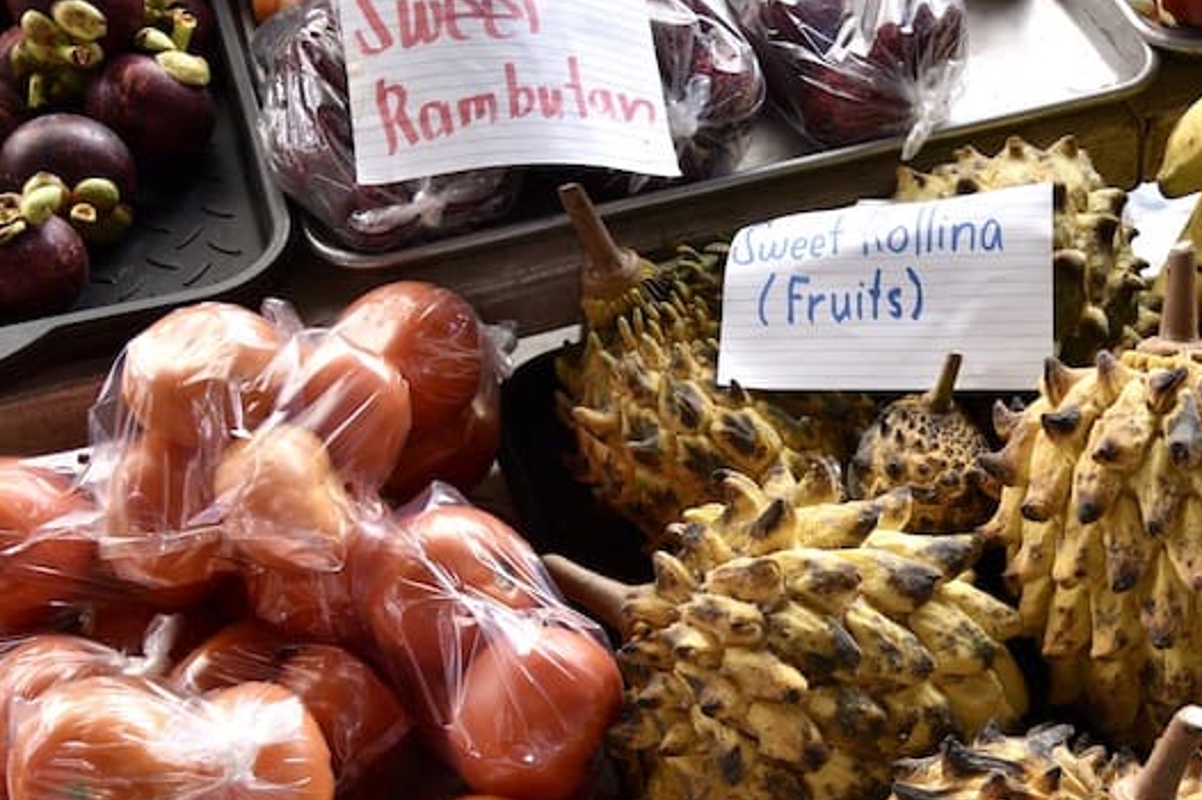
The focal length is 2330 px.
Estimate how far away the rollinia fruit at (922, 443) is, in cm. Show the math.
Endpoints: (952, 354), (952, 533)
Real span ≈ 6.4 cm
Apparent span = 533 - 354 = 179 px
Distance = focal length * real span / apparent span = 2330 * 6.4 / 179 = 83.3 cm
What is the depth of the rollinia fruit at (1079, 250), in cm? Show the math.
Endpoints: (917, 157), (1113, 346)
Real span ≈ 10.3 cm
Apparent span = sqrt((1113 - 917)^2 + (346 - 157)^2) = 272 px
Distance = focal length * real span / apparent span = 2330 * 10.3 / 272 = 88.2 cm
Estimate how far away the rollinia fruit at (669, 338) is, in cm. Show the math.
Endpoints: (564, 190), (846, 452)
Real span ≈ 14.1 cm
Apparent span = sqrt((846 - 564)^2 + (452 - 190)^2) = 385 px
Distance = focal length * real span / apparent span = 2330 * 14.1 / 385 = 85.3 cm
